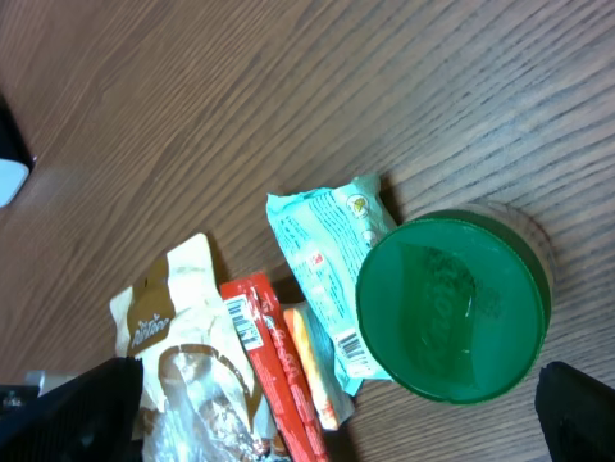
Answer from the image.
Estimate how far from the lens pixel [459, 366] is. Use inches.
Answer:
5.4 inches
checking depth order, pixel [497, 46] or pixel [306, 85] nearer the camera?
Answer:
Pixel [497, 46]
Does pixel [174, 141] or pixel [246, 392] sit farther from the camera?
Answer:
Pixel [174, 141]
